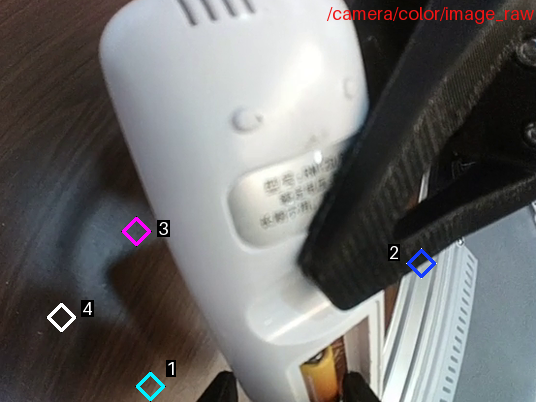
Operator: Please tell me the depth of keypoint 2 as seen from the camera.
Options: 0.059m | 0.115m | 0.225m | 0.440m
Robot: 0.059m
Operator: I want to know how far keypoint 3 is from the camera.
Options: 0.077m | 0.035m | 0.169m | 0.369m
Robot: 0.169m
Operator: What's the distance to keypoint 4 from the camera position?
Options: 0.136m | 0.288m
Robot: 0.136m
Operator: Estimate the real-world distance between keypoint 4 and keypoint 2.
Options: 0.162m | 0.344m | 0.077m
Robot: 0.162m
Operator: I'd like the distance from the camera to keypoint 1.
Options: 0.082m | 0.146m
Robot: 0.146m
